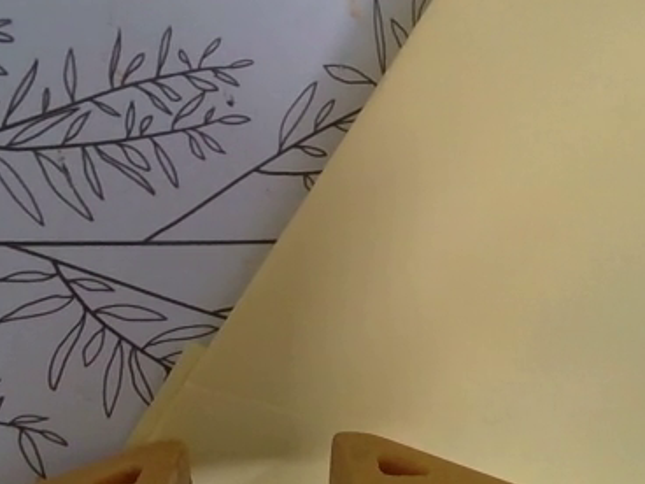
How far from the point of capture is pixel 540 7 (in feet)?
0.328

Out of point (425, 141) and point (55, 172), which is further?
point (425, 141)

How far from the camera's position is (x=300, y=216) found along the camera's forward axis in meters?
0.091

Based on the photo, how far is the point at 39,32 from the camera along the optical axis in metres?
0.070

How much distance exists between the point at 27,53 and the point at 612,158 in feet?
0.294

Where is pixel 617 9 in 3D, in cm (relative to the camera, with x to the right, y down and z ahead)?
(4.4, -3.5, 10.7)

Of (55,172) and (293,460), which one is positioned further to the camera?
(293,460)

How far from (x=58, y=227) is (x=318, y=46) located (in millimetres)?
39

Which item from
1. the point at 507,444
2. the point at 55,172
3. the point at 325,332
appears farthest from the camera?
the point at 507,444

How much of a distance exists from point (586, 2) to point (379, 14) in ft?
0.115

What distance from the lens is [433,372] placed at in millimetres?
107

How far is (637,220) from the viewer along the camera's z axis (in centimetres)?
12.1

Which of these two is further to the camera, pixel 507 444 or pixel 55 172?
pixel 507 444

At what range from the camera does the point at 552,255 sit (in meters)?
0.114

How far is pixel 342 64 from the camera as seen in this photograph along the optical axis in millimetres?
88

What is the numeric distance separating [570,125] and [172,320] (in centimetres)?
6.6

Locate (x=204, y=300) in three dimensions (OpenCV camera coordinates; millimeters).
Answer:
(-15, 8, 89)

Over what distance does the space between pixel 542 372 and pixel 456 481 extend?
45 mm

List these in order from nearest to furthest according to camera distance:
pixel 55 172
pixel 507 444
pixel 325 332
pixel 55 172
pixel 325 332
pixel 507 444

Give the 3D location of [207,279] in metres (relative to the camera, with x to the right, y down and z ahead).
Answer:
(-0.015, 0.005, 0.088)

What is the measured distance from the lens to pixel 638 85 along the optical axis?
0.372ft

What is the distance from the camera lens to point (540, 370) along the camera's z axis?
4.67 inches

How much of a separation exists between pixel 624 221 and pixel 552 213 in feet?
0.055
